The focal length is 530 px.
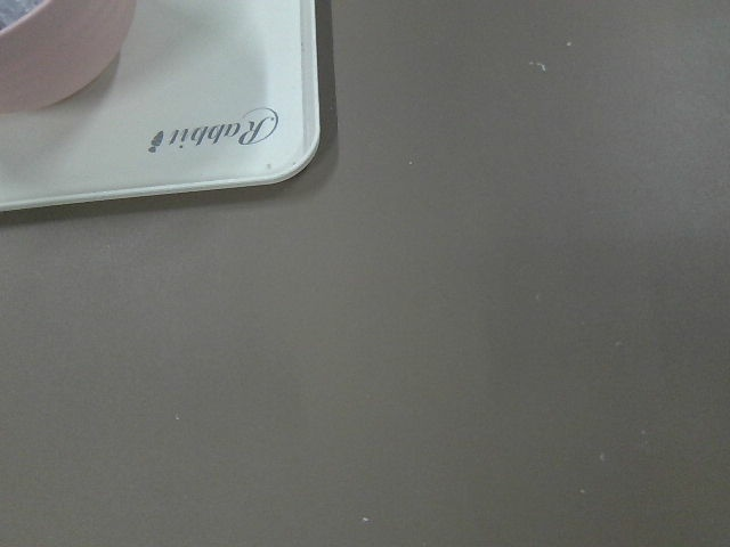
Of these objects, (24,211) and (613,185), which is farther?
(24,211)

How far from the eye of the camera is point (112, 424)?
29.6 cm

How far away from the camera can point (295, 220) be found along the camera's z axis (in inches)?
12.91

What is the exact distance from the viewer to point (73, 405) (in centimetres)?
30.2

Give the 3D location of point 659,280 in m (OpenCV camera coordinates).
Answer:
(0.163, 0.002, 0.293)

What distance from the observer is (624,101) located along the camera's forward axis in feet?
1.092

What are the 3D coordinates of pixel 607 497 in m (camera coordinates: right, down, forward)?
(0.119, 0.109, 0.260)

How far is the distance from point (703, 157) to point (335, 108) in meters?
0.228

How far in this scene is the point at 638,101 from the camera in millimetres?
332

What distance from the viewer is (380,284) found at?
12.16 inches

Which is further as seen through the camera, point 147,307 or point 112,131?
point 112,131

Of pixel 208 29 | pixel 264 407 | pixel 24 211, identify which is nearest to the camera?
pixel 264 407

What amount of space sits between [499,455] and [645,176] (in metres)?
0.185

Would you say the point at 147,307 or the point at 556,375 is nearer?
the point at 556,375

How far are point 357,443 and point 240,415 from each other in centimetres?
6.7

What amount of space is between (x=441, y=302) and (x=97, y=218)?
22.7cm

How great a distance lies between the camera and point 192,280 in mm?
321

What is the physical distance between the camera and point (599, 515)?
258 millimetres

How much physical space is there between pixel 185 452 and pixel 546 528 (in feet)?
0.624

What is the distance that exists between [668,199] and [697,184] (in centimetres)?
2.0

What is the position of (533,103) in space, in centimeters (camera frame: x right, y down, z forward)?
(10.7, -11.1, 33.9)

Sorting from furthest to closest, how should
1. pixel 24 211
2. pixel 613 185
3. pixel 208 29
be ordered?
pixel 208 29, pixel 24 211, pixel 613 185

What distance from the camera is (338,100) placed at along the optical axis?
1.166 ft
